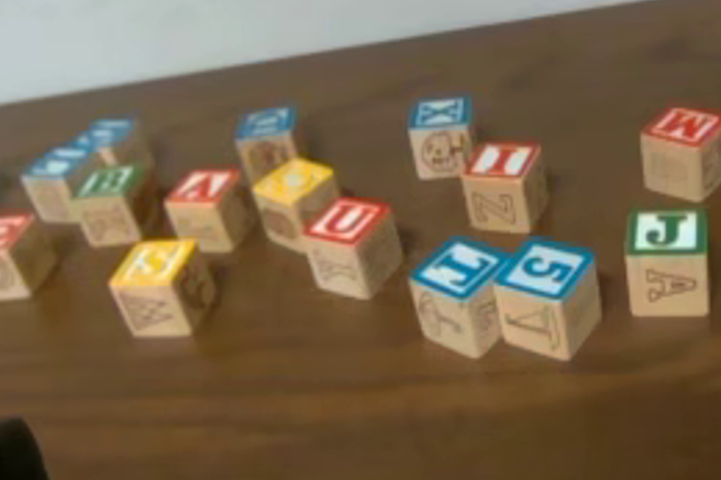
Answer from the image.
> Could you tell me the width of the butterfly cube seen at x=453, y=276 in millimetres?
~34 millimeters
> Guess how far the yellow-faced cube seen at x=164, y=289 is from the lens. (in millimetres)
~375 millimeters
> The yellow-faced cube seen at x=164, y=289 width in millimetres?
~42 millimeters
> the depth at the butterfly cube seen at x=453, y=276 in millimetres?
~344 millimeters
